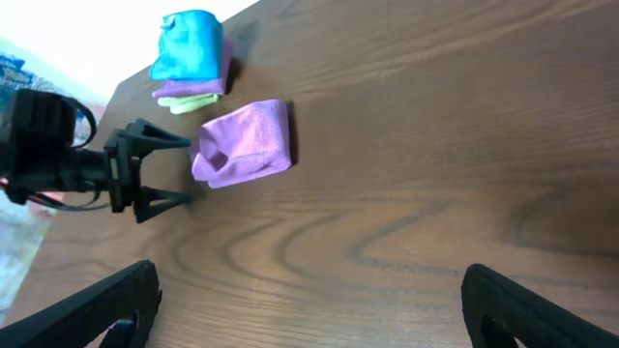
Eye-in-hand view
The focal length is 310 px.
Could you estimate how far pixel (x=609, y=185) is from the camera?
22.7cm

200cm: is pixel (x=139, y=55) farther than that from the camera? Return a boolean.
false

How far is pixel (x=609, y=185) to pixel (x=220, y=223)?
41.7cm

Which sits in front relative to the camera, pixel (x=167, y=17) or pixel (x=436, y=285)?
pixel (x=436, y=285)

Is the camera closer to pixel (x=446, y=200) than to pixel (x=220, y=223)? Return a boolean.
true

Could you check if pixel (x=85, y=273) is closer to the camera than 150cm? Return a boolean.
true

